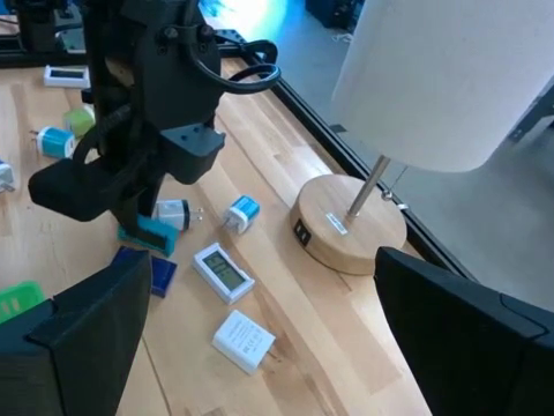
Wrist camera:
Operator: If this photo were rotated 90 degrees clockwise, would the small white block at (242,340) be below or above the white cylinder at (453,62)?
Robot: Above.
Operator: To have a horizontal scan of the image reach the small white block at (242,340) only after the white cylinder at (453,62), should it begin at the right or left edge?
Robot: Right.
